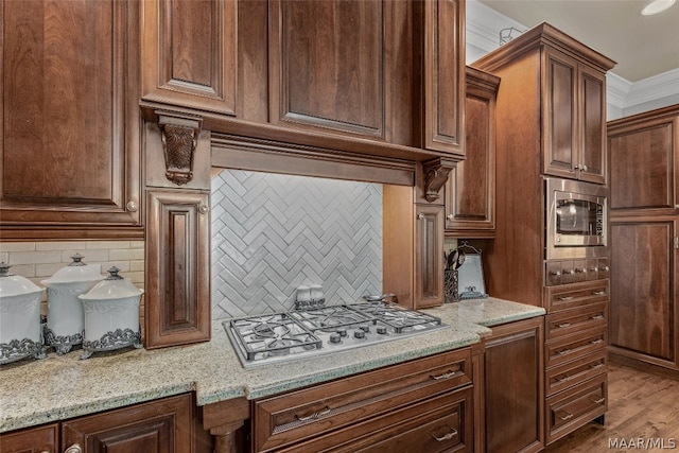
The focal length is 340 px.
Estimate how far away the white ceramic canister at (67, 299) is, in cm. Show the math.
Edges: (80, 254), (50, 346)
Actual size ~ 36.1 cm
Size in pixels = sqrt((80 - 50)**2 + (346 - 254)**2) = 97 px
Depth = focal length * actual size / size in pixels = 340 * 36.1 / 97 = 126.5 cm
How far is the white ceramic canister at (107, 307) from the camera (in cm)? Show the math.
Edges: (113, 266), (113, 350)
Actual size ~ 31.3 cm
Size in pixels = 350 - 266 = 84 px
Depth = focal length * actual size / size in pixels = 340 * 31.3 / 84 = 126.7 cm
